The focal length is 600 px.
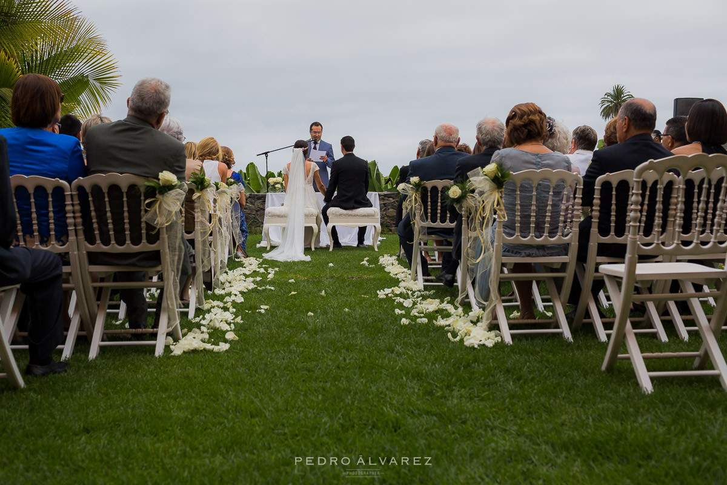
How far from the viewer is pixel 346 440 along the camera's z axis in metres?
2.72

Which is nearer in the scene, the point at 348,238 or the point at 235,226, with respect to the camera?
the point at 235,226

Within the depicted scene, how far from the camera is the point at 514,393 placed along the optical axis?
328cm

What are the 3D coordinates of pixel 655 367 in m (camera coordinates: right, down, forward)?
(1.85, 0.79, 3.81)

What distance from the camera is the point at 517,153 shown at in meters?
4.50

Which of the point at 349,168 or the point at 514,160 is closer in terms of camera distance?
the point at 514,160

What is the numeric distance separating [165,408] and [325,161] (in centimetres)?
1106

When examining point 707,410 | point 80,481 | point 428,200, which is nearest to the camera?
point 80,481

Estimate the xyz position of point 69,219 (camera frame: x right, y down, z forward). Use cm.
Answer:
(-195, -15, 400)

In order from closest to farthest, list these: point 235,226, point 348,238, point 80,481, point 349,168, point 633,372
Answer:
point 80,481 < point 633,372 < point 235,226 < point 349,168 < point 348,238

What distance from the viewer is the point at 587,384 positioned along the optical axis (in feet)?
11.1

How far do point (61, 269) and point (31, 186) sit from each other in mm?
589

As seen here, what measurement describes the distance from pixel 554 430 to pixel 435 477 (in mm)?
723

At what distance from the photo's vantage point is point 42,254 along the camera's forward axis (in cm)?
358

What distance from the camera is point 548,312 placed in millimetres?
5555

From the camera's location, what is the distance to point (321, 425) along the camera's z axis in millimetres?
2877

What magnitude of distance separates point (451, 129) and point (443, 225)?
4.39 ft

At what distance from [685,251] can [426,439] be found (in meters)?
1.83

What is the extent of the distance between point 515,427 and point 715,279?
1.71 m

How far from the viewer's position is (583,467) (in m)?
2.42

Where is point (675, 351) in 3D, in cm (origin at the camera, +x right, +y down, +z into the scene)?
(213, 75, 410)

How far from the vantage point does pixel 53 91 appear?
13.8 ft

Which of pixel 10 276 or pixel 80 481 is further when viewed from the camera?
pixel 10 276
